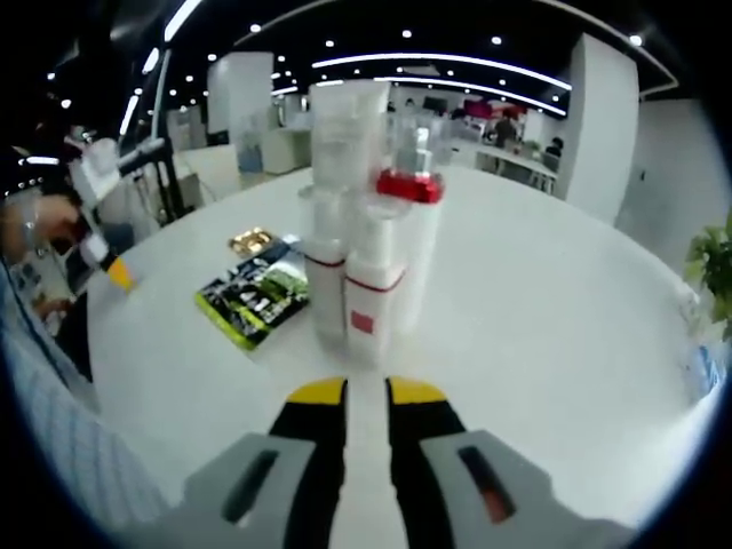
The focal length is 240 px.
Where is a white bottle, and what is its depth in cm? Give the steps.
Location: (374, 268)
Edge pixels: (346, 274), (399, 284)
Size in the image = √((399 − 346)² + (284 − 274)²) = 54 px
True size ≈ 2.9 cm
Depth = focal length × true size ÷ size in the image = 240 × 2.9 ÷ 54 = 12.9 cm
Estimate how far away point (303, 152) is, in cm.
334.3
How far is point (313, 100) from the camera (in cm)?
12.5
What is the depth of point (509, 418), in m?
0.133
